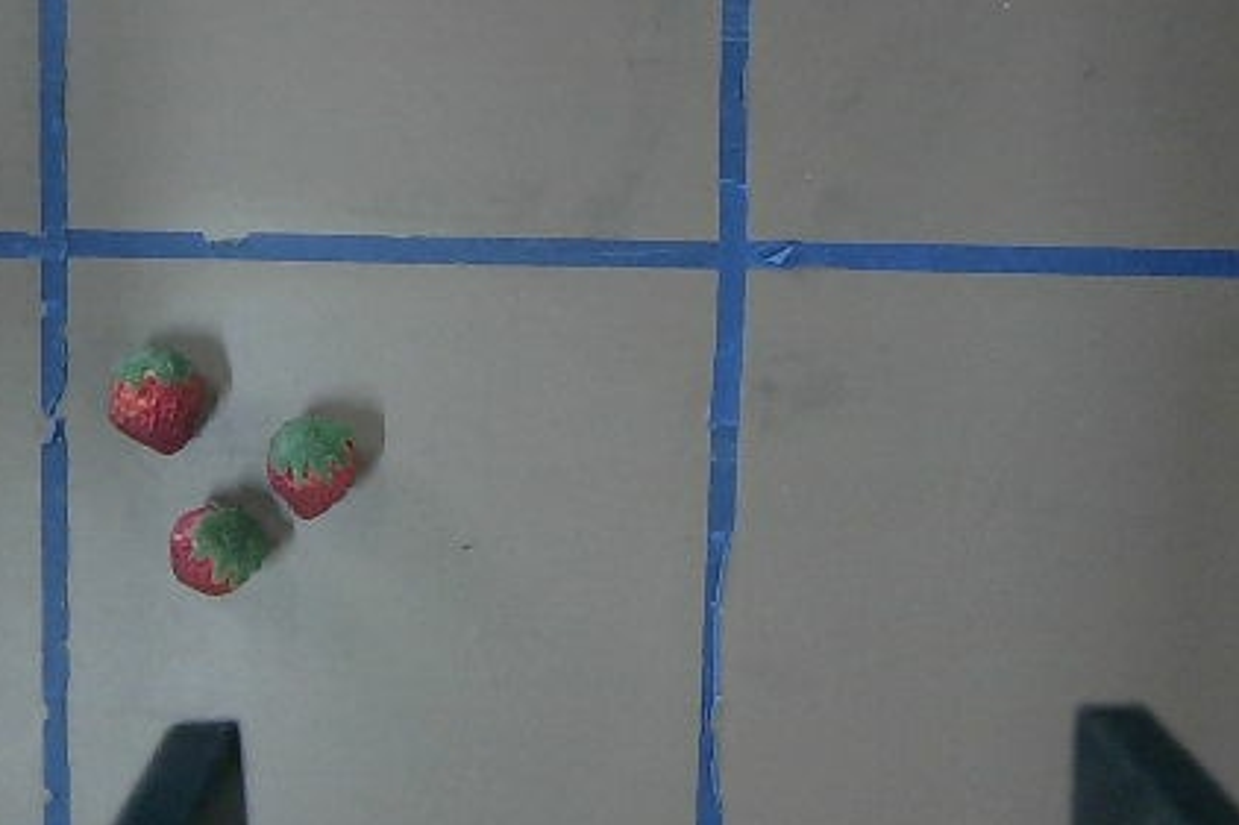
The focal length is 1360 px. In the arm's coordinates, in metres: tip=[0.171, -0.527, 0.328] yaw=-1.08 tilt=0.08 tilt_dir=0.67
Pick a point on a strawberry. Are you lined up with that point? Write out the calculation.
Strawberry: at (162, 397)
Spot straight below the gripper: (606, 394)
Gap right in the picture ≈ -0.153 m
Gap up in the picture ≈ 0.005 m
Picture right, in the arm's axes = (cos(yaw), sin(yaw)) = (cos(-1.08), sin(-1.08)) = (0.471, -0.882)
Picture up, in the arm's axes = (-sin(yaw), cos(yaw)) = (0.882, 0.471)
Move = gap right × picture right + gap up × picture up = -0.153 × (0.471, -0.882) + 0.005 × (0.882, 0.471) = (-0.068, 0.137) m
Target = tip + move = (0.171, -0.527) + (-0.068, 0.137) = (0.103, -0.390) m
Length of the move = √((-0.068)² + 0.137²) = 0.153 m
Lined up (within 0.02 m)? 0.153 ≥ 0.02, so no
